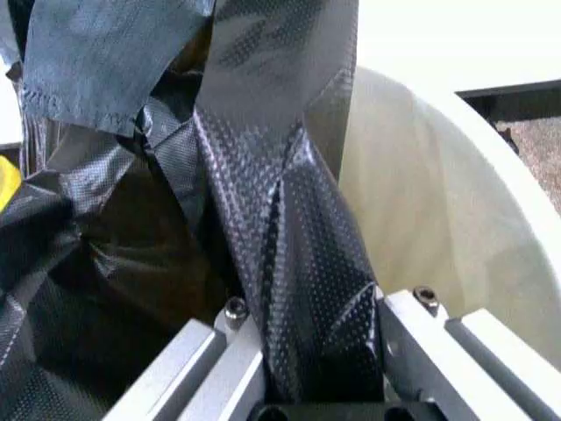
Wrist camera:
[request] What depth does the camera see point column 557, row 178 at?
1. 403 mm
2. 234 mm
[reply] 1. 403 mm
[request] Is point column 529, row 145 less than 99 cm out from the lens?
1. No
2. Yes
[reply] 2. Yes
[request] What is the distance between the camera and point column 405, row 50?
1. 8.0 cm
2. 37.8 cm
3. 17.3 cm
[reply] 2. 37.8 cm
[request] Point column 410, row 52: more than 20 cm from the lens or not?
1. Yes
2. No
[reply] 1. Yes
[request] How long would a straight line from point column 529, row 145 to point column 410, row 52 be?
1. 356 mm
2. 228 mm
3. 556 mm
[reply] 2. 228 mm
